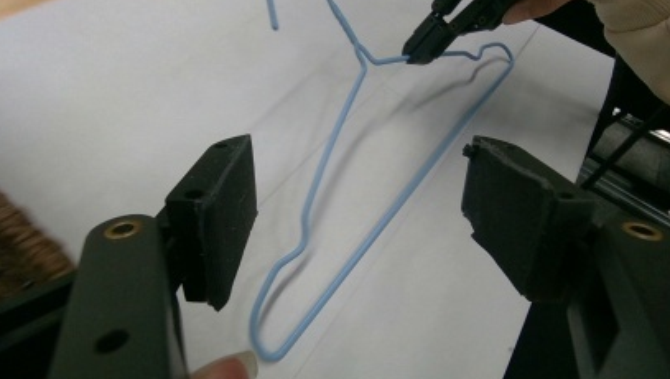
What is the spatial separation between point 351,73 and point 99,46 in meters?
0.231

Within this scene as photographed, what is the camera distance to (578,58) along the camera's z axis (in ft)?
1.413

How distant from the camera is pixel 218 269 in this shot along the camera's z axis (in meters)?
0.081

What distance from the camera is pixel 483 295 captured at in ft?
0.837

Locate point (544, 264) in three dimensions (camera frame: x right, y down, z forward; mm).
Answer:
(48, 17, 80)

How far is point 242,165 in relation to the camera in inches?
3.89

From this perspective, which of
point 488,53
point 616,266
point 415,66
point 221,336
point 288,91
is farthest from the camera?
point 488,53

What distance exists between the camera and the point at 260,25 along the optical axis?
1.220 ft

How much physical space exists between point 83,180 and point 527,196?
0.282 m

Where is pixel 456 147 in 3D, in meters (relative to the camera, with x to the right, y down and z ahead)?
(0.111, -0.038, 0.326)

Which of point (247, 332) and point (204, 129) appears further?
point (204, 129)

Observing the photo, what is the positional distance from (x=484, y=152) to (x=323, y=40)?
0.314 meters

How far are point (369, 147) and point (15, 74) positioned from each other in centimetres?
29.5

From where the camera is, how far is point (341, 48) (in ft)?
1.223

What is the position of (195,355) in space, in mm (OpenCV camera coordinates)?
(-82, 97, 207)

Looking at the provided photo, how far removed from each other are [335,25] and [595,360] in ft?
1.283

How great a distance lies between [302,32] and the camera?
0.376 m

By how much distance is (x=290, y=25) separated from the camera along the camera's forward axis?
1.245 ft

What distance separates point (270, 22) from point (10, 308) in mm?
370

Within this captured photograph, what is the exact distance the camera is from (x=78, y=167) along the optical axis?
0.258 meters

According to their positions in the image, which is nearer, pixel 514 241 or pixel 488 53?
pixel 514 241

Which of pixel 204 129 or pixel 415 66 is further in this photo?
pixel 415 66

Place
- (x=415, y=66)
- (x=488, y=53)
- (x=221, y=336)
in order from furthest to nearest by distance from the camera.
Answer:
(x=488, y=53)
(x=415, y=66)
(x=221, y=336)
